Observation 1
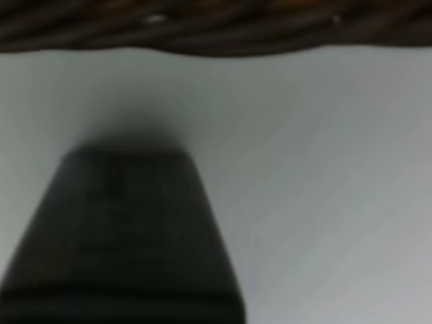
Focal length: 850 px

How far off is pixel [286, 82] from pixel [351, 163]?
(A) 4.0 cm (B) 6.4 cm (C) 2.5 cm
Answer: (C) 2.5 cm
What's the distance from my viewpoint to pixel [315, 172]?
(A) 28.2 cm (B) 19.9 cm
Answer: (B) 19.9 cm
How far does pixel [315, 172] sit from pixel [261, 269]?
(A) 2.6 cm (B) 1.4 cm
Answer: (A) 2.6 cm
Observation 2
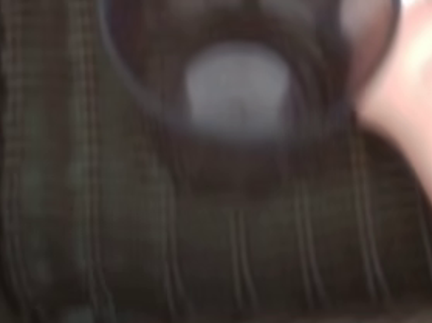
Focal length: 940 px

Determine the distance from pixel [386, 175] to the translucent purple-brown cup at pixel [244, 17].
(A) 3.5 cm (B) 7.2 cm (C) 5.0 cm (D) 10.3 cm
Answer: (B) 7.2 cm
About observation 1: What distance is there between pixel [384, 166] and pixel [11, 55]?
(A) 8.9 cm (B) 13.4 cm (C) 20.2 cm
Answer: (A) 8.9 cm
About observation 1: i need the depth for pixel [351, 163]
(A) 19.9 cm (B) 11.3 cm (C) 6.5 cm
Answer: (A) 19.9 cm
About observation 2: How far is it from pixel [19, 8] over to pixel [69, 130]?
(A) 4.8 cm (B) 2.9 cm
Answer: (A) 4.8 cm
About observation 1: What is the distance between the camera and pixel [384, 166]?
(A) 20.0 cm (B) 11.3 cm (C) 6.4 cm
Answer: (A) 20.0 cm
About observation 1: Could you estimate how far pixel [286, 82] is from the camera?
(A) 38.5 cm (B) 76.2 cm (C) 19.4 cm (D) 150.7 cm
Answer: (C) 19.4 cm
